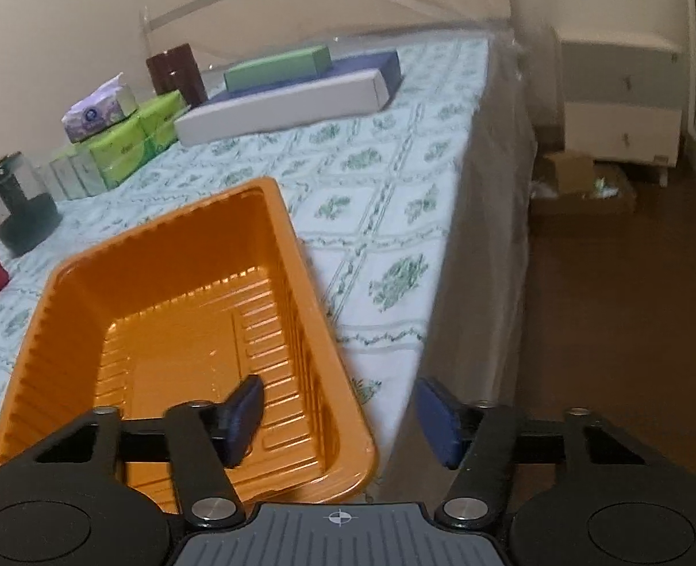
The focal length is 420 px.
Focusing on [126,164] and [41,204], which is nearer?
[41,204]

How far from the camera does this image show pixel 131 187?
0.606 meters

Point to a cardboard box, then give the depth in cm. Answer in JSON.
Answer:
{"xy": [582, 183], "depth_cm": 110.1}

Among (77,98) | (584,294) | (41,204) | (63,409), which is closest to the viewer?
(63,409)

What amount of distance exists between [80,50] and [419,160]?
5.647 ft

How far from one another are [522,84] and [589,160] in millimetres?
383

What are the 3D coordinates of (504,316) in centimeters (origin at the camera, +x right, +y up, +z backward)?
(17.6, -3.7, -46.2)

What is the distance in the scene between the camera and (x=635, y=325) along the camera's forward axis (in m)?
0.809

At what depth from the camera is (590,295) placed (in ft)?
2.996

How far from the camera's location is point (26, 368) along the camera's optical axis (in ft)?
0.725

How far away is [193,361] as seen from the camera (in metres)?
0.282

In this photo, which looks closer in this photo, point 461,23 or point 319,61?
point 319,61

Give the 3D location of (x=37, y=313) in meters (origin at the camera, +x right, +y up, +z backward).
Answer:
(-0.235, -0.023, -0.263)

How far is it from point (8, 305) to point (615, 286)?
1.203 m

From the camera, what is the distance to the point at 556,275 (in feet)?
3.270

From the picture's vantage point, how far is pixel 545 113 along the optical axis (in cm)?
137.7

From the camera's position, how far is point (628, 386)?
0.708 m

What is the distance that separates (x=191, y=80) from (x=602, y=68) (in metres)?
1.108

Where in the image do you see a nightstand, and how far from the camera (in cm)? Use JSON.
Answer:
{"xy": [622, 97], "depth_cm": 100.2}
